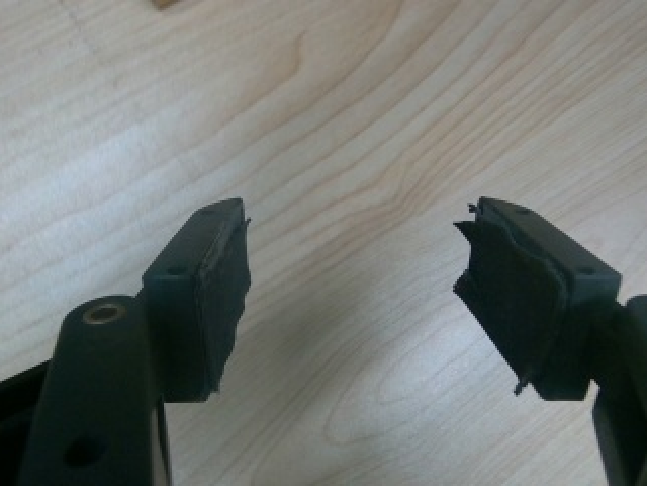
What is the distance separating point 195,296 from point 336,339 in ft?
0.273

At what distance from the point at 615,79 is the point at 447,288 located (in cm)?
11.7

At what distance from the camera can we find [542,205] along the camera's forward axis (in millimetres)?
167

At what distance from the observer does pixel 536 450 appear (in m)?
0.149

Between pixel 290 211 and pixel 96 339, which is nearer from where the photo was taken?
pixel 96 339

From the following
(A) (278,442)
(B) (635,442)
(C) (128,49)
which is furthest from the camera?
(C) (128,49)

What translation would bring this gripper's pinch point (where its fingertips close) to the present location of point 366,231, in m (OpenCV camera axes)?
(0.010, 0.000, 0.052)

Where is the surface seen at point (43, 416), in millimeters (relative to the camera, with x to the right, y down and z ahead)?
(-35, 21, 54)

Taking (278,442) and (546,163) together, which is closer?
(278,442)

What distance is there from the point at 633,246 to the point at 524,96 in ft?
0.238

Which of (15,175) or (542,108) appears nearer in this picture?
(15,175)

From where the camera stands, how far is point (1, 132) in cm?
15.6

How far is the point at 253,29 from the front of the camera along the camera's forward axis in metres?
0.172

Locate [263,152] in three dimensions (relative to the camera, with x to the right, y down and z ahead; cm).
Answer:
(-2.2, -3.3, 16.2)

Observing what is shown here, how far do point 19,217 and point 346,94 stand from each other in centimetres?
12.5

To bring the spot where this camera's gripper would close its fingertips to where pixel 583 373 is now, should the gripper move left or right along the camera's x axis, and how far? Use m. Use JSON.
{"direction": "right", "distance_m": 0.039}

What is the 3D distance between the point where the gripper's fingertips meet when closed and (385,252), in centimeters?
5.4

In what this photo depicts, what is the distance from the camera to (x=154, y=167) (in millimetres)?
158

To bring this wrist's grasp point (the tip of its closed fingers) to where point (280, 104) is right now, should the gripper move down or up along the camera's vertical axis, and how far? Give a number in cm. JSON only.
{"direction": "up", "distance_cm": 4.8}

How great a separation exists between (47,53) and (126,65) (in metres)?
0.029

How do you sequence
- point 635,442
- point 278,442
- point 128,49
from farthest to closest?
1. point 128,49
2. point 278,442
3. point 635,442

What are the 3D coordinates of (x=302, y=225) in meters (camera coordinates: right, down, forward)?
(-0.008, -0.006, 0.158)

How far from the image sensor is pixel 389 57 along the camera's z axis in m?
0.174

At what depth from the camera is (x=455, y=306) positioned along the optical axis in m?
0.157

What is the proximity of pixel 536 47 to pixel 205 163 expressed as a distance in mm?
143

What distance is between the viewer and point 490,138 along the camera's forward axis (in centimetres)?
17.1

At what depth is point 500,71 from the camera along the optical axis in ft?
0.581
